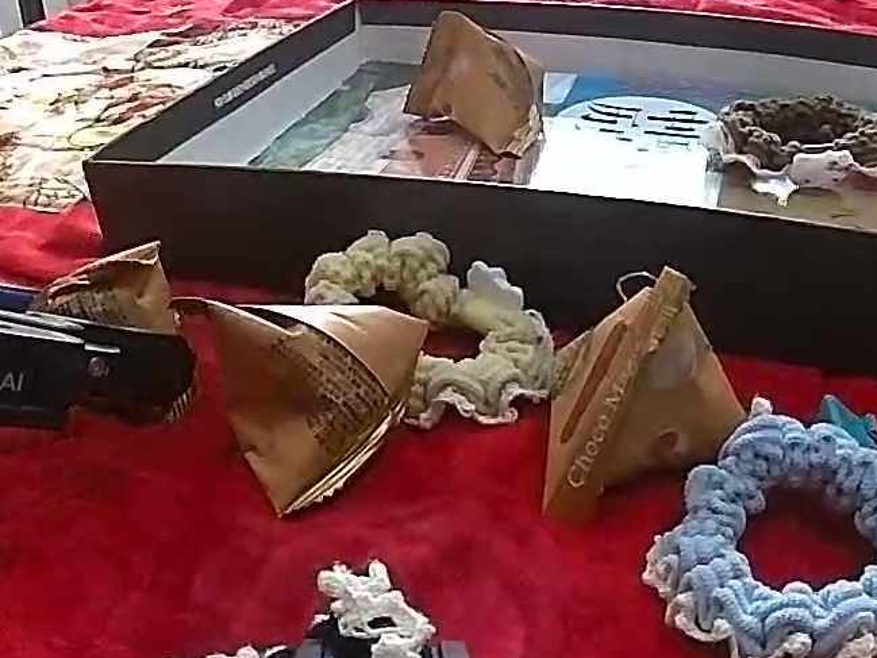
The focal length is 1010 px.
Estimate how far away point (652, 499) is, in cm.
22.1
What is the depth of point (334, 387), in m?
0.226
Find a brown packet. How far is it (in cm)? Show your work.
Location: (627, 412)
Edges: (583, 336), (655, 470)
Size in the image = √((655 - 583)² + (470 - 336)²) = 152 px
Real size ≈ 3.5 cm
Distance from the camera = focal length × real size / size in the image = 1010 × 3.5 / 152 = 23.3 cm
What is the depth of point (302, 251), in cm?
30.4
